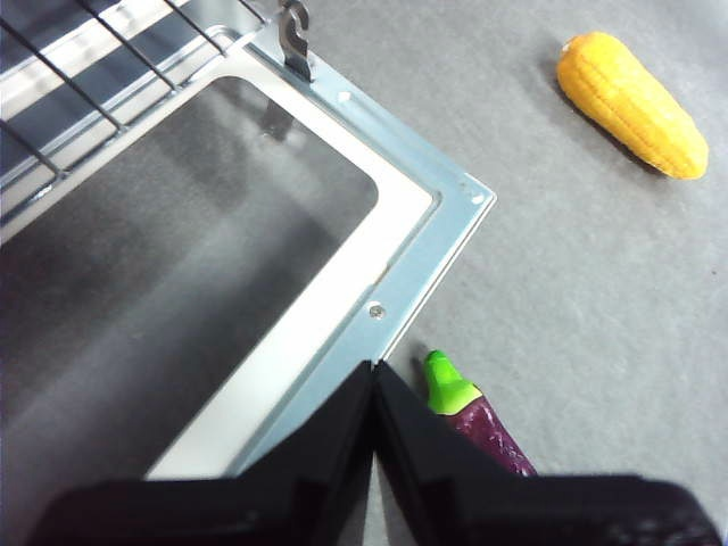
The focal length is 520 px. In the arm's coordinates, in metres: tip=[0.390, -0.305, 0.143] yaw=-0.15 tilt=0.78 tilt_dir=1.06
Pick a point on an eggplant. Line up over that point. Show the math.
Eggplant: pixel (458, 400)
Where the gripper would land: (281, 432)
Offset right in the picture ≈ 0.084 m
Offset up in the picture ≈ 0.015 m
Picture right, in the arm's axes = (cos(yaw), sin(yaw)) = (cos(-0.15), sin(-0.15)) = (0.989, -0.149)
Picture up, in the arm's axes = (-sin(yaw), cos(yaw)) = (0.149, 0.989)
Move = offset right × picture right + offset up × picture up = 0.084 × (0.989, -0.149) + 0.015 × (0.149, 0.989) = (0.085, 0.002) m
Goal = tip + move = (0.390, -0.305) + (0.085, 0.002) = (0.475, -0.303) m
Length of the move = √(0.085² + 0.002²) = 0.085 m
Lined up before the move (within 0.02 m)? 0.085 ≥ 0.02, so no
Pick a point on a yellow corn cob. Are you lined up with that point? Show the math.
Yellow corn cob: pixel (605, 80)
Where the gripper would land: (281, 432)
Offset right in the picture ≈ 0.199 m
Offset up in the picture ≈ 0.229 m
Picture right, in the arm's axes = (cos(yaw), sin(yaw)) = (cos(-0.15), sin(-0.15)) = (0.989, -0.149)
Picture up, in the arm's axes = (-sin(yaw), cos(yaw)) = (0.149, 0.989)
Move = offset right × picture right + offset up × picture up = 0.199 × (0.989, -0.149) + 0.229 × (0.149, 0.989) = (0.231, 0.197) m
Goal = tip + move = (0.390, -0.305) + (0.231, 0.197) = (0.621, -0.108) m
Length of the move = √(0.231² + 0.197²) = 0.304 m
Lined up (within 0.02 m)? 0.304 ≥ 0.02, so no
